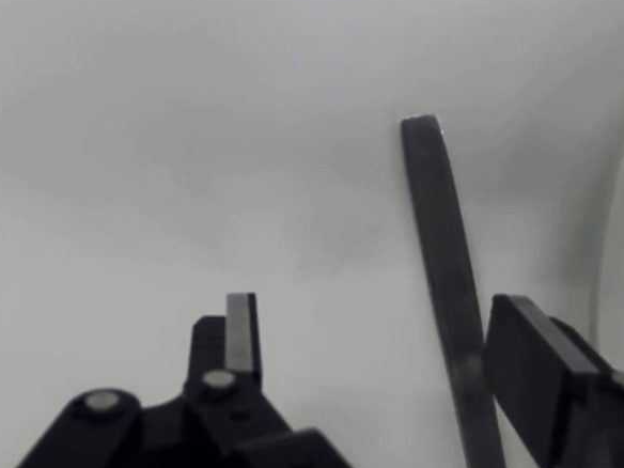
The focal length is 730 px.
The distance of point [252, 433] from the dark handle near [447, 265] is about 0.103 meters.
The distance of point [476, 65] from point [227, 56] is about 0.068 meters.
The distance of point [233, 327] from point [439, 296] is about 0.072 meters.
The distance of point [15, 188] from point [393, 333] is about 0.109 meters.
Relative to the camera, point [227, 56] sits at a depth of 0.201 meters.
